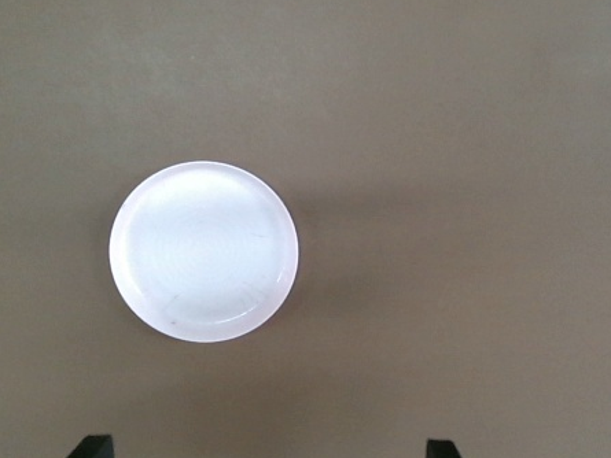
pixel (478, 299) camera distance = 23.4 inches
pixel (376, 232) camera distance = 22.4 inches
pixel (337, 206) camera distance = 21.9 inches
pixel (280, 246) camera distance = 21.7 inches
